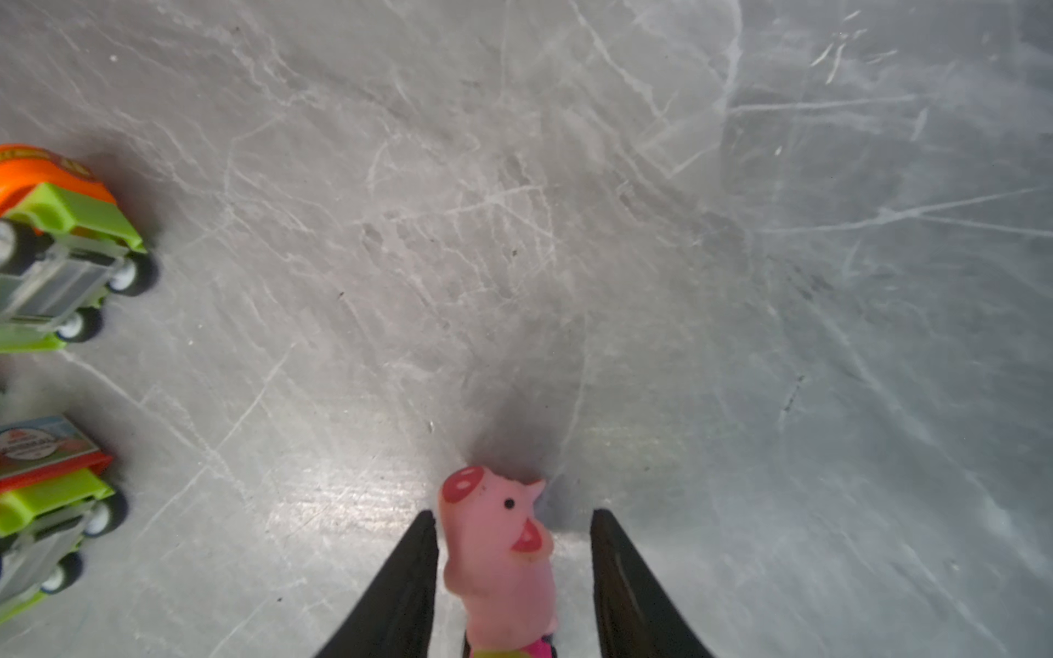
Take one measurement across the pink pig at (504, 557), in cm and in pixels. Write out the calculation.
Actual size: about 2.7 cm
Opposite edges: (448, 562), (551, 553)
Size in the image = sqrt((551 - 448)^2 + (562 - 553)^2) = 103 px
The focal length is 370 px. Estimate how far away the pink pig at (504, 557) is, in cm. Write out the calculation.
Distance = focal length * actual size / size in the image = 370 * 2.7 / 103 = 9.7 cm
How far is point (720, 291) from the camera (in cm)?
12.4
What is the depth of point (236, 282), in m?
0.120
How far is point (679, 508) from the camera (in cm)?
12.5
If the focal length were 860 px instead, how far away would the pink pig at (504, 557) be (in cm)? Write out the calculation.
Distance = focal length * actual size / size in the image = 860 * 2.7 / 103 = 22.5 cm
